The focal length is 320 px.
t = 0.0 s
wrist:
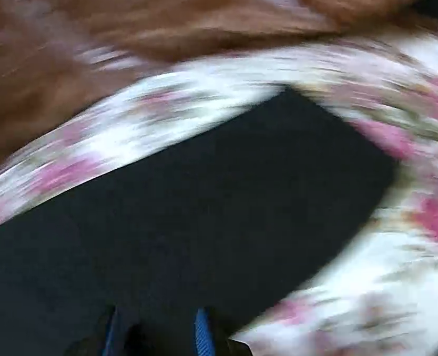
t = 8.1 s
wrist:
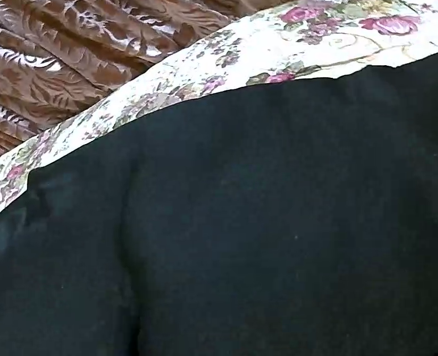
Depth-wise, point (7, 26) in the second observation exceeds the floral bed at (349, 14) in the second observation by 15.7 centimetres.
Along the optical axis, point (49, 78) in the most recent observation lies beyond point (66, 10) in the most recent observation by 8.2 centimetres.
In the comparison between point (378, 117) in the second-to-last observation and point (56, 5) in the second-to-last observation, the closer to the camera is point (378, 117) in the second-to-last observation.
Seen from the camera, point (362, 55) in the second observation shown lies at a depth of 24.2 centimetres.
